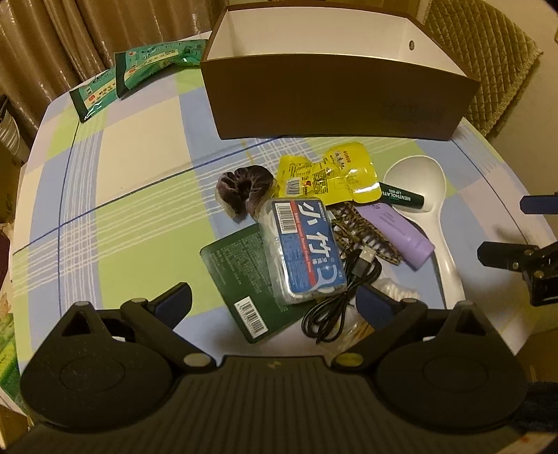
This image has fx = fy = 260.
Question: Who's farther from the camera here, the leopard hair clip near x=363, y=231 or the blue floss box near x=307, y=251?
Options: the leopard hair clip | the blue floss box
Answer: the leopard hair clip

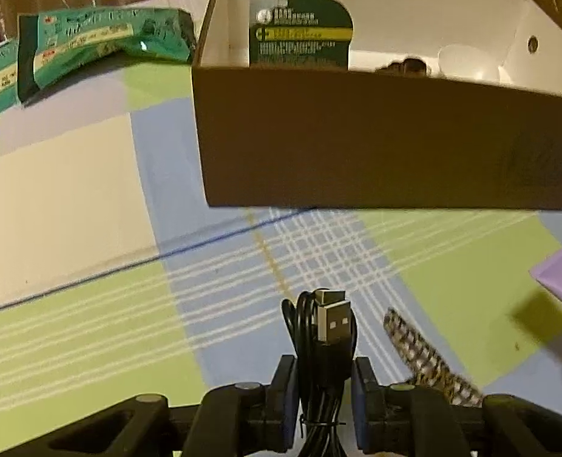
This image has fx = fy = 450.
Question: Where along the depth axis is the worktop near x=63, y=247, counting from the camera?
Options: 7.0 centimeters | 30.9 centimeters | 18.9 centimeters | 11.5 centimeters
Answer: 30.9 centimeters

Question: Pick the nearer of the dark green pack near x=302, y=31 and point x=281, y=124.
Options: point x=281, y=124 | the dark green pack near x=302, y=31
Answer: point x=281, y=124

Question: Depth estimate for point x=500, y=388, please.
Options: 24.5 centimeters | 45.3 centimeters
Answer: 24.5 centimeters

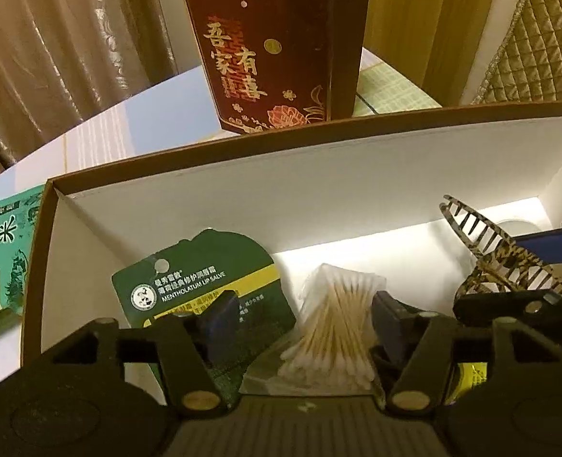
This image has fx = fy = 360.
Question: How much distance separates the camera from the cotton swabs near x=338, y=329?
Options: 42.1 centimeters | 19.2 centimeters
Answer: 19.2 centimeters

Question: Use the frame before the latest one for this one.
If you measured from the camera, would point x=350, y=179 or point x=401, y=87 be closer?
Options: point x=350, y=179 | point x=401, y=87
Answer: point x=401, y=87

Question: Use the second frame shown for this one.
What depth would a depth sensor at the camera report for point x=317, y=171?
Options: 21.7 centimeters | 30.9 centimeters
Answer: 30.9 centimeters

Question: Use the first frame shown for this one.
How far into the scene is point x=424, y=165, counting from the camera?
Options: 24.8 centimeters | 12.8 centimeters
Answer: 24.8 centimeters

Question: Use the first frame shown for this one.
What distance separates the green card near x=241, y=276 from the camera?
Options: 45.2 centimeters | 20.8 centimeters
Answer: 20.8 centimeters

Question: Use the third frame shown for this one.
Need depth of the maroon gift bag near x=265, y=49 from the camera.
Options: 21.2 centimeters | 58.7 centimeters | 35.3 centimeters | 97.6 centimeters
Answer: 21.2 centimeters

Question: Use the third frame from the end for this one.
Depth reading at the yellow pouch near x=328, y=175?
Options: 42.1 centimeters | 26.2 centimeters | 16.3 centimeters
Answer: 26.2 centimeters

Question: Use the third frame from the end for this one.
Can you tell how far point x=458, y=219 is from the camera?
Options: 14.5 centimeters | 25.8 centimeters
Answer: 25.8 centimeters

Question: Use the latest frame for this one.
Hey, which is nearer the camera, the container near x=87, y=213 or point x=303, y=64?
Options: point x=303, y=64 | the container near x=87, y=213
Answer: the container near x=87, y=213

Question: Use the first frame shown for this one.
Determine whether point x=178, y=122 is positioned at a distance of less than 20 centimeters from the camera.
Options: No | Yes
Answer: No

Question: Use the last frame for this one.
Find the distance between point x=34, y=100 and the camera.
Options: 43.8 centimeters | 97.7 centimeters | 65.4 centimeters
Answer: 97.7 centimeters

